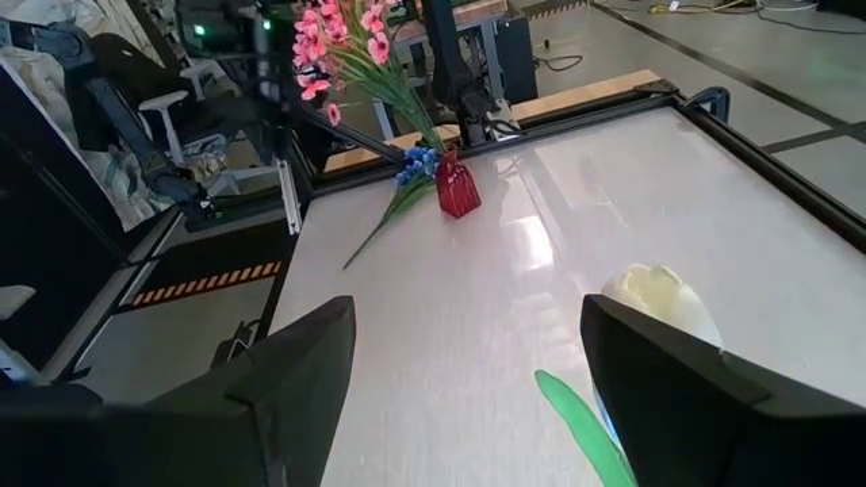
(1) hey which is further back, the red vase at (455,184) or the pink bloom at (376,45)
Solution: The red vase
